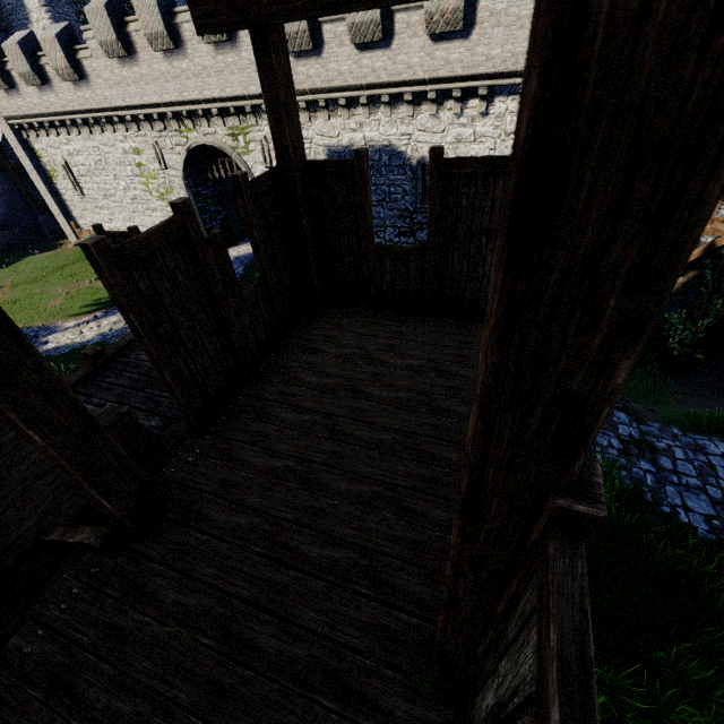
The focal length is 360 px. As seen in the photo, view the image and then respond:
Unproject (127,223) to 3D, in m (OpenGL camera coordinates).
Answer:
(-16.84, 9.94, -25.97)

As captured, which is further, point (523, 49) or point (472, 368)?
point (523, 49)

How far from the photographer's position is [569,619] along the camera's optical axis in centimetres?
78

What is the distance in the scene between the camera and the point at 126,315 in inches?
121

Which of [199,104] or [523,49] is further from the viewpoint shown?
[199,104]

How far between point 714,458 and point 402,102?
16438 millimetres

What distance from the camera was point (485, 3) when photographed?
12523mm

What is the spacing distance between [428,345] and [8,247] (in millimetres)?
38349

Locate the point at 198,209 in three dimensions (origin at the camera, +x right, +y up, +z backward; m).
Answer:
(-10.37, 9.65, -22.97)

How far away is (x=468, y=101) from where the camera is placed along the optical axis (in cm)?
1477

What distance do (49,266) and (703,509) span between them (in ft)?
114

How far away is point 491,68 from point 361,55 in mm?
5194

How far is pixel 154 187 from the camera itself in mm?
23078

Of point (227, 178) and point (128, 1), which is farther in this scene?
point (128, 1)

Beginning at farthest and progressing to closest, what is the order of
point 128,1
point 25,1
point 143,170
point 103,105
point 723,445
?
point 128,1
point 25,1
point 143,170
point 103,105
point 723,445

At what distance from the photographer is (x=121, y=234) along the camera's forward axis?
6.82m

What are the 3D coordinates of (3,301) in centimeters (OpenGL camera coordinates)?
(-2157, 365, -2181)

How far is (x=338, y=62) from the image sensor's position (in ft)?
49.4

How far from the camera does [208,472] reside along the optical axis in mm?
3682

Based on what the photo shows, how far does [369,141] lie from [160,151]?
13.0 meters

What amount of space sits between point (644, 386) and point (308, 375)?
11334 millimetres

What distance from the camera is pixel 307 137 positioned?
704 inches

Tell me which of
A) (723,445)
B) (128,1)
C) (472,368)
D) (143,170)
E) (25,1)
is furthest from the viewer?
(128,1)
